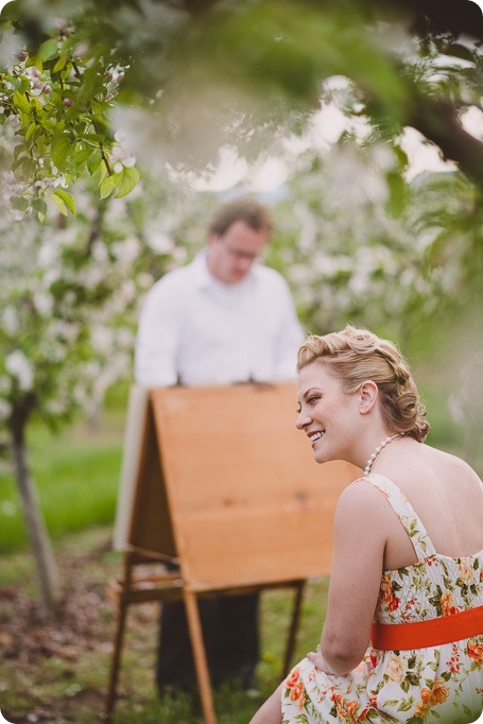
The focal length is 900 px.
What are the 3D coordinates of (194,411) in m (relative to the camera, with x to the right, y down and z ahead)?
(-0.18, 0.19, 3.55)

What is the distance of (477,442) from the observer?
3.45 meters

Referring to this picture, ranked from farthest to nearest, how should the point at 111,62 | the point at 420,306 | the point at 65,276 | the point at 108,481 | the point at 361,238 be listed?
the point at 108,481, the point at 361,238, the point at 65,276, the point at 420,306, the point at 111,62

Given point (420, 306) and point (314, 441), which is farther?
point (420, 306)

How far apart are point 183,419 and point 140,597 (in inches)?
29.6

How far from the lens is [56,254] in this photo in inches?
204

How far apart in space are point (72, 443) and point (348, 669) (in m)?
10.8

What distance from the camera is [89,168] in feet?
6.82

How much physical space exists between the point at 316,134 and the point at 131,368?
5.09 m

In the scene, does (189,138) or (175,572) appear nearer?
(189,138)

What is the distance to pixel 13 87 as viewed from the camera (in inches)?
81.5

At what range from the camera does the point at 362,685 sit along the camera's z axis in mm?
2006

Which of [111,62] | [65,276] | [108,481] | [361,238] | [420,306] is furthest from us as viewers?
[108,481]

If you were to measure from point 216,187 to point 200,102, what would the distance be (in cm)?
88

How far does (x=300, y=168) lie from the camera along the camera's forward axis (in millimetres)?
3133

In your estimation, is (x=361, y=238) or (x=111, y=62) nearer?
(x=111, y=62)

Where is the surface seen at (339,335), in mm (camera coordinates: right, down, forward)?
(229, -61, 2113)

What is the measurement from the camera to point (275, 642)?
16.4 ft

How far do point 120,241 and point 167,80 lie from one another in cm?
374

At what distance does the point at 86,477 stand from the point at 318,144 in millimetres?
7129

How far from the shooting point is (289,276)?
6.29 meters

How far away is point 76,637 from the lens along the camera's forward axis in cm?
527

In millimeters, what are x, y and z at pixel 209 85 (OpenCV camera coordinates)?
(-58, -504, 1645)
